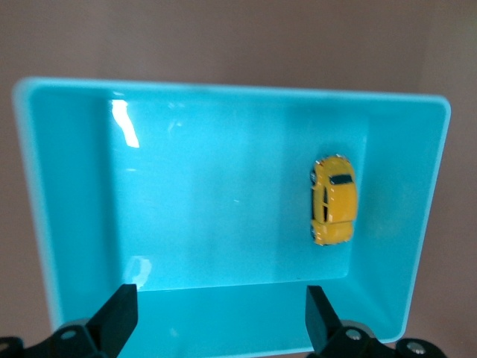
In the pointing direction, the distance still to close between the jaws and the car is 140 mm.
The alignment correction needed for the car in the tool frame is 107 mm to the right and 32 mm up.
